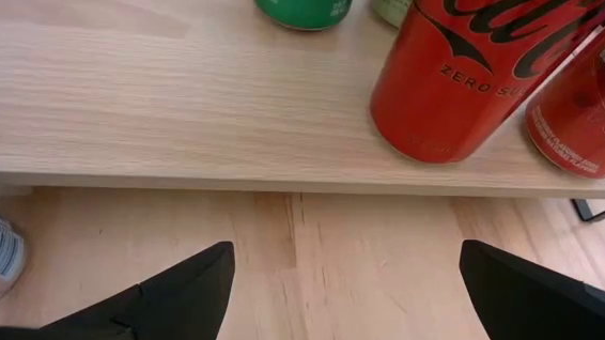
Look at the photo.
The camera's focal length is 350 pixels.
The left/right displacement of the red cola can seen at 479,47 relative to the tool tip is 46 mm right.
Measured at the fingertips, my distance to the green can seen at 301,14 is 159 mm.
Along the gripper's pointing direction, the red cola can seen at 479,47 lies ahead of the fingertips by 37 mm.
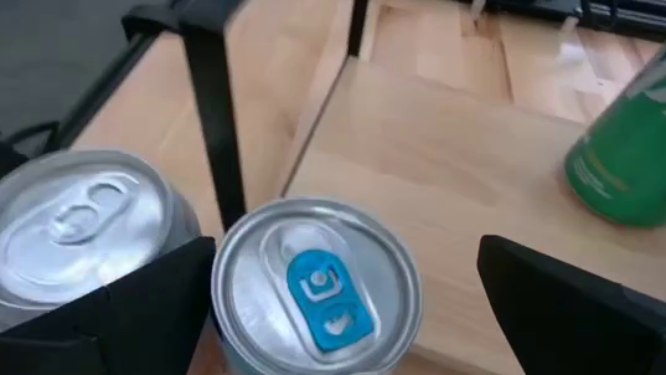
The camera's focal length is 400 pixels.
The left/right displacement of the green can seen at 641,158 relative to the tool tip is 153 mm right.
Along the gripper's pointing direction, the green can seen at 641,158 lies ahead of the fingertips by 96 mm.
